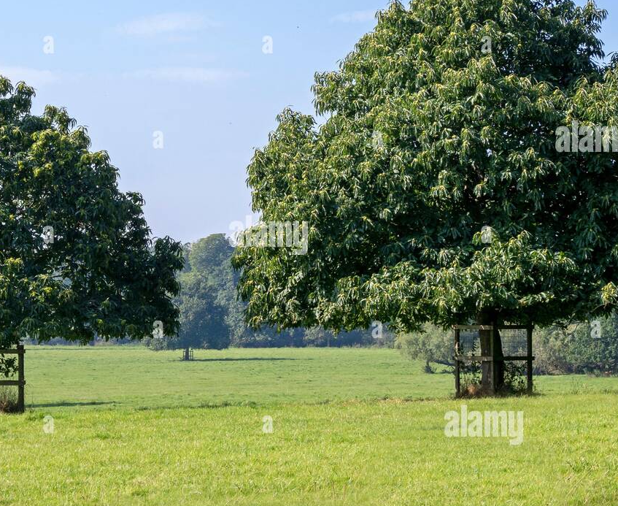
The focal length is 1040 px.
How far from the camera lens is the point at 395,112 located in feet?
109

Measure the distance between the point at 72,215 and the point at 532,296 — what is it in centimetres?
1547

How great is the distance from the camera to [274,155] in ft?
125

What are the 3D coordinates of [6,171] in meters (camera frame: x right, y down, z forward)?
(-10.09, -2.73, 34.46)

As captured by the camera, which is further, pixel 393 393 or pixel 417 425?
pixel 393 393

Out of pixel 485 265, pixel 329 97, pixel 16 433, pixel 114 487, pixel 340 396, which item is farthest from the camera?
pixel 340 396

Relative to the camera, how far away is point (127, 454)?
2210cm

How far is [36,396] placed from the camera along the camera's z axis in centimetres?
7185

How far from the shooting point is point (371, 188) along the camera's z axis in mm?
33107

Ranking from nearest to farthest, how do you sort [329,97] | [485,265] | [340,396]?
[485,265]
[329,97]
[340,396]

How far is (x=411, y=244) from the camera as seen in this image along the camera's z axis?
33.5m

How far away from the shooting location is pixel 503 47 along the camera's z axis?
115ft

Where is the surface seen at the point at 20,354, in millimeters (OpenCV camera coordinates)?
(-9533, 3346, 33981)

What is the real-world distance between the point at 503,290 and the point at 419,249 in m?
3.86

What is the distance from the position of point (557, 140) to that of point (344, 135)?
679 centimetres

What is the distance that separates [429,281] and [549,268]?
3.54 m

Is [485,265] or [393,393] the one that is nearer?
[485,265]

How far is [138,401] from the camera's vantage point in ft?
195

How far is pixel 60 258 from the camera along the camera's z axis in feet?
116

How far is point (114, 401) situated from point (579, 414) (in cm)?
3755

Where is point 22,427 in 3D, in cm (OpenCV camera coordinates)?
(-758, 462, 2727)

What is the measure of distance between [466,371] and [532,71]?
10464 millimetres
